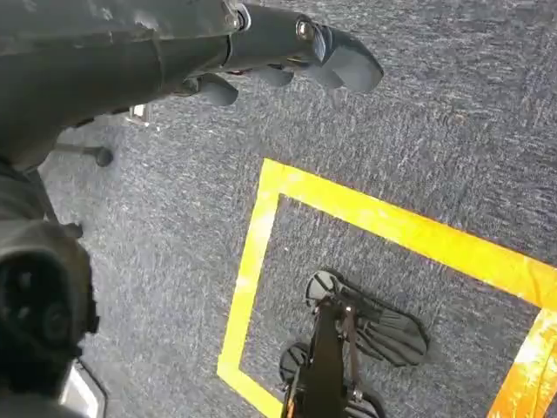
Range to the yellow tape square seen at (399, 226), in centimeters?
Around 61.4 cm.
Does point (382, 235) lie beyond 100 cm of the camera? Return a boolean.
False
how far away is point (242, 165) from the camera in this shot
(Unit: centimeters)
Around 82.6 cm.
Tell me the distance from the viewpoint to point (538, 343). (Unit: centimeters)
Around 50.8 cm.
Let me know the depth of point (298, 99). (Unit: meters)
Around 0.713 m.
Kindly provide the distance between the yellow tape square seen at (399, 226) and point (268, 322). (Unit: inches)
Around 15.0 in.
